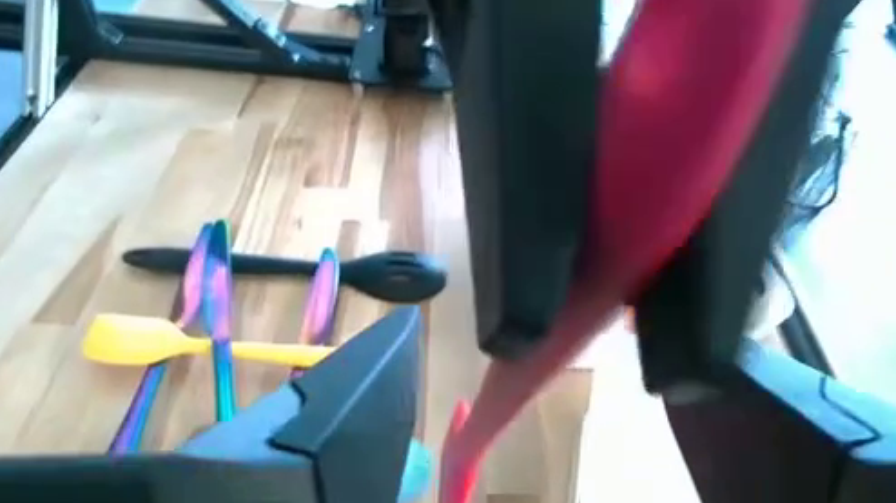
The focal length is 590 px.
<question>Which horizontal direction does the red spatula at (679, 106) take toward the yellow spatula at (126, 340) in this image, right or left?</question>
<answer>left</answer>
<question>Determine whether a 59 cm forward translation of the gripper moves the fingertips beyond the point level with the yellow spatula at (126, 340). Reply YES or NO.</question>
<answer>YES</answer>
<question>Depth relative to the camera, the yellow spatula at (126, 340) vs the red spatula at (679, 106): closer or farther?</question>
<answer>farther</answer>
<question>To drag the red spatula at (679, 106) across to the yellow spatula at (126, 340), does it go up or down in the image?</question>
<answer>down</answer>
